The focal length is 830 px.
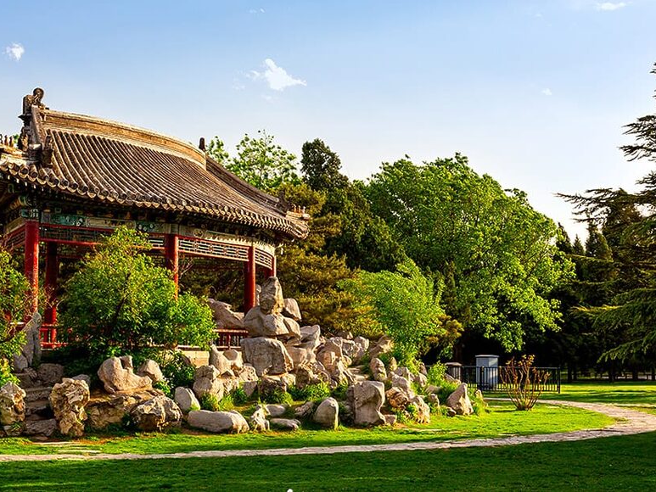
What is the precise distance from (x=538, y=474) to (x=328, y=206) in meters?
26.2

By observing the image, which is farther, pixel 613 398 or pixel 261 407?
pixel 613 398

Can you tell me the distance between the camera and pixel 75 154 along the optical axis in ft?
65.8

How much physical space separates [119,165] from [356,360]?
25.0 ft

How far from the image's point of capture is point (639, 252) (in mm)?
27311

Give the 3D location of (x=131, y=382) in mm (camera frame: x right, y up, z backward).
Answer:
(-3563, -2484, -14868)

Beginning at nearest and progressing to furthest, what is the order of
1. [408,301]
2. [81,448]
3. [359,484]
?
[359,484] < [81,448] < [408,301]

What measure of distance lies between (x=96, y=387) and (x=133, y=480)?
5775 millimetres

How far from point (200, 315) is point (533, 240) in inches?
1000

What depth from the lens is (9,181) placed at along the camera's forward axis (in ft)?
54.1

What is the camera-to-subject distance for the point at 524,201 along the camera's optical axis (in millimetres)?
41699

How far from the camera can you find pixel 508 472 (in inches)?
429

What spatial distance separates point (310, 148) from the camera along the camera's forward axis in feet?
138

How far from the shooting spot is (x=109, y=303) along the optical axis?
15.6 metres

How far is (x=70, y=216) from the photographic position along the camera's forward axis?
713 inches

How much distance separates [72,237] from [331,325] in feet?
47.0

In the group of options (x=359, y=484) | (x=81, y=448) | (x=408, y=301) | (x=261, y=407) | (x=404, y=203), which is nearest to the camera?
(x=359, y=484)

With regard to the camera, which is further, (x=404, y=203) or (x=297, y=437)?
(x=404, y=203)

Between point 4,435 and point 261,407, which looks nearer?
point 4,435

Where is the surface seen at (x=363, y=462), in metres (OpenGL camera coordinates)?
(0.49, -2.99, -11.52)

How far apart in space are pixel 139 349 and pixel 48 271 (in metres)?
6.86

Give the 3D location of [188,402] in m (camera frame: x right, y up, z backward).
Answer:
(-2.55, -2.87, -15.13)

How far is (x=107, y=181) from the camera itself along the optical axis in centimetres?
1870
